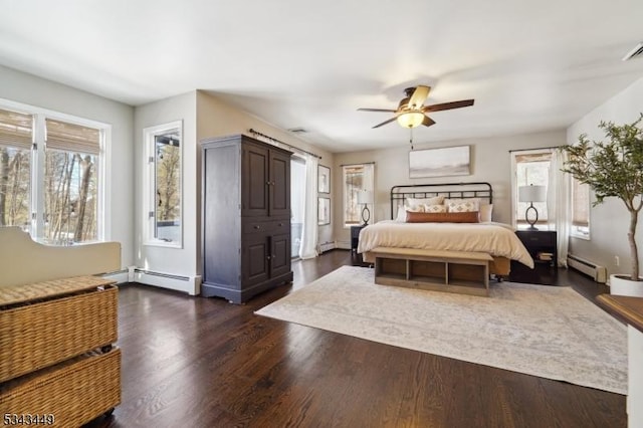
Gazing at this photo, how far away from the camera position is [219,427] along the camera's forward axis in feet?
4.31

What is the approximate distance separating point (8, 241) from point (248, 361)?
4.74 feet

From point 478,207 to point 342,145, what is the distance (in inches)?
126

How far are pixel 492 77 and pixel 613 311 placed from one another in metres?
3.21

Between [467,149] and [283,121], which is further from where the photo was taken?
[467,149]

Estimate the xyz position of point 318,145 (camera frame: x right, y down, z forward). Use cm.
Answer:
(-6, -164, 644)

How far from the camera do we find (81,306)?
125cm

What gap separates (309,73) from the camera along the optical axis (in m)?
3.04

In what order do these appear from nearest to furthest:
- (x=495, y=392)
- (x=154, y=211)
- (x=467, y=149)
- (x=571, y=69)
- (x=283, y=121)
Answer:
(x=495, y=392), (x=571, y=69), (x=154, y=211), (x=283, y=121), (x=467, y=149)

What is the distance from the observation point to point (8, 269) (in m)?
1.19

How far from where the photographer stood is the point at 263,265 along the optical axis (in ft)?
11.5

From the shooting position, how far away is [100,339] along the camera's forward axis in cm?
133

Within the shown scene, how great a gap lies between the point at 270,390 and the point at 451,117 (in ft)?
15.2

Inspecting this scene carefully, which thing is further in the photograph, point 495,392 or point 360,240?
point 360,240

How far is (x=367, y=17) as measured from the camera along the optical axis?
2.12 m

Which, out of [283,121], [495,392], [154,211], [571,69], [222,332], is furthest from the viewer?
[283,121]

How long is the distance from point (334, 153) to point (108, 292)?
643cm

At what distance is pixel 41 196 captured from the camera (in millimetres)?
3131

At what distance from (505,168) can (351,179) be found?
11.2 ft

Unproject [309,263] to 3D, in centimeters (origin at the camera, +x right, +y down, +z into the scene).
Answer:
(-23, 99, 536)

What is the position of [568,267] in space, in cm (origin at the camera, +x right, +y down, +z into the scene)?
(438, 96, 479)

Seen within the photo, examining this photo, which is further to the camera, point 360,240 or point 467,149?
point 467,149

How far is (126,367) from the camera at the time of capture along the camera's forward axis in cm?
183
